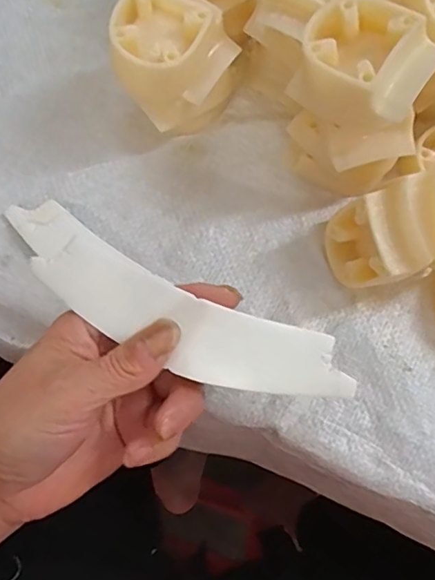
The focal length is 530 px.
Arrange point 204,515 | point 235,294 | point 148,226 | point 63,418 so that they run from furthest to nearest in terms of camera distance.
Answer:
1. point 204,515
2. point 148,226
3. point 235,294
4. point 63,418

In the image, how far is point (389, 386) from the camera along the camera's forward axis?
29.3 centimetres

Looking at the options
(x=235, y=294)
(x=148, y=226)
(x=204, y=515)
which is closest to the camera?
(x=235, y=294)

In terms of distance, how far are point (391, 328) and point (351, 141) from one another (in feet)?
0.357

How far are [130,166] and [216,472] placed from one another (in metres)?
0.566

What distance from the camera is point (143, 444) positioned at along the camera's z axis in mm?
224

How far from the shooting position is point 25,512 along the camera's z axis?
0.765 ft

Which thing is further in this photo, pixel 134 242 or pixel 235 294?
pixel 134 242

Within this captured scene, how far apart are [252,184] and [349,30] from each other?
0.106m

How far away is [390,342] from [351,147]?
112mm

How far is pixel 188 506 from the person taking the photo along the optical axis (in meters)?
0.752

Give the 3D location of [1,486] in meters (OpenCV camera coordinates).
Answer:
(-0.087, 0.080, 0.219)

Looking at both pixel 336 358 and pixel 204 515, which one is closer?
pixel 336 358

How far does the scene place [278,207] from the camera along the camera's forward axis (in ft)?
1.078

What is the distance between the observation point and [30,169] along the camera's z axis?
0.332 metres

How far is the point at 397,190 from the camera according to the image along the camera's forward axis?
0.266 m

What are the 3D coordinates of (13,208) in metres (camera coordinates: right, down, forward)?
(-0.120, -0.048, 0.320)

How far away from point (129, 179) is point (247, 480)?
0.563m

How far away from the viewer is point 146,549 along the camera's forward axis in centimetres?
41.8

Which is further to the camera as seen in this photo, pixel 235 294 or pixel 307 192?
pixel 307 192

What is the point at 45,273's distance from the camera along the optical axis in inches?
9.69

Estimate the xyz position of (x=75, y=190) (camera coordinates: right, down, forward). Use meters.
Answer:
(-0.086, -0.060, 0.327)

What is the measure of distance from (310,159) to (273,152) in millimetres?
29
